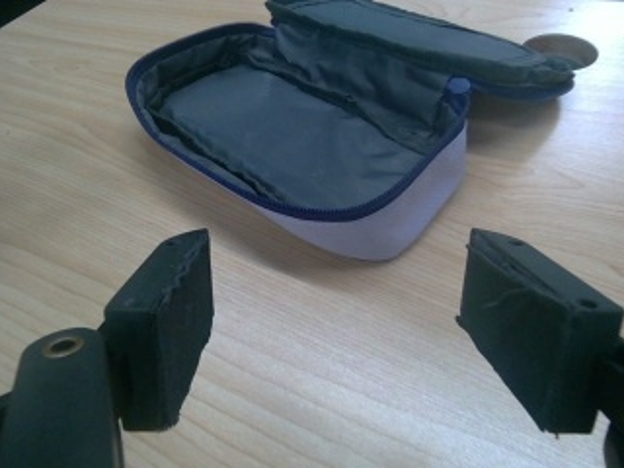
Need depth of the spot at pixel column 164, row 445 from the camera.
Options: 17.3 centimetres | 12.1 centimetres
17.3 centimetres

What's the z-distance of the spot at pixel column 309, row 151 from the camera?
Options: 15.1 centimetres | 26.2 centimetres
26.2 centimetres

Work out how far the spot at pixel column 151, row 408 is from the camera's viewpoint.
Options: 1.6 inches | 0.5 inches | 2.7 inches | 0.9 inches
2.7 inches

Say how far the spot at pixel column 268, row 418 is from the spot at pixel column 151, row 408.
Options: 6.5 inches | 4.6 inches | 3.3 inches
4.6 inches

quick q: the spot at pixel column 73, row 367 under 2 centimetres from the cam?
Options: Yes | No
No

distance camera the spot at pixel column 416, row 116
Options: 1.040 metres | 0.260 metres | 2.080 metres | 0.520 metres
0.260 metres

